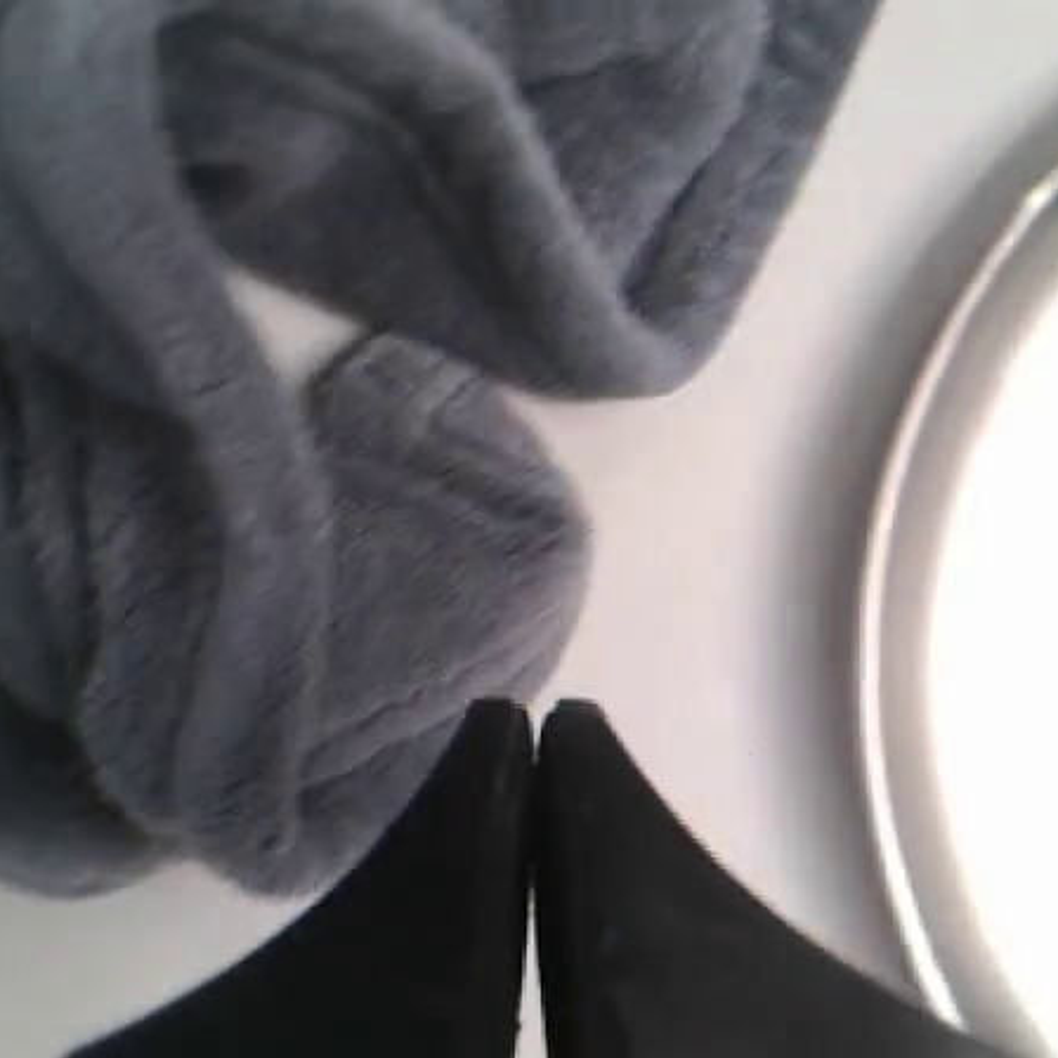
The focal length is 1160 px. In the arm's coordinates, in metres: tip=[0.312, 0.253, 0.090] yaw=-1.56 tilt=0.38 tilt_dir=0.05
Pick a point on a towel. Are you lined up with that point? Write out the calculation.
Towel: at (126, 601)
Where the gripper would land: (526, 709)
Error right in the picture ~ -0.064 m
Error up in the picture ~ 0.022 m
Picture right, in the arm's axes = (cos(yaw), sin(yaw)) = (cos(-1.56), sin(-1.56)) = (0.011, -1.000)
Picture up, in the arm's axes = (-sin(yaw), cos(yaw)) = (1.000, 0.011)
Move = error right * picture right + error up * picture up = -0.064 * (0.011, -1.000) + 0.022 * (1.000, 0.011) = (0.021, 0.064) m
Target = tip + move = (0.312, 0.253) + (0.021, 0.064) = (0.333, 0.317) m
Length of the move = sqrt(0.021**2 + 0.064**2) = 0.067 m
Lined up (within 0.02 m)? 0.067 >= 0.02, so no
